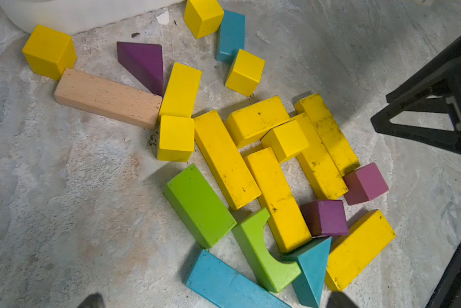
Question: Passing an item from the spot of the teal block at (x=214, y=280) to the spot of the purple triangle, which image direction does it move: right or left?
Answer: Left.

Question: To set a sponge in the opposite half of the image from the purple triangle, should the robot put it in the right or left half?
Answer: Right.

